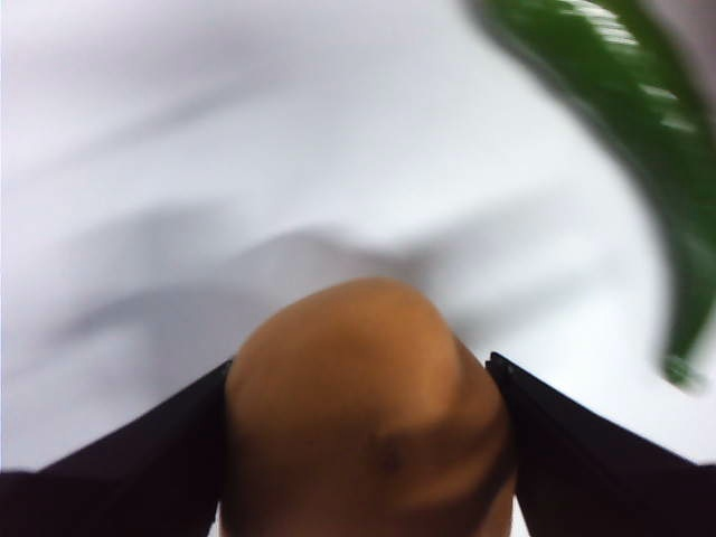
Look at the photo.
1. how far between the cucumber near (649, 124) and the tan potato near (364, 415)
[cm] Roughly is fine. Don't use digits.
twelve centimetres
2. Let me check the distance from pixel (387, 250) to pixel (592, 507). [cm] Roughly is fine. Don't use digits.
ten centimetres
3. How much distance separates the camera from the tan potato near (364, 415), in cm? Roughly is fine. Don't use digits.
nine centimetres
4. what is distance of the cucumber near (649, 124) to the camera
[cm] Roughly is fine. Don't use digits.
fifteen centimetres
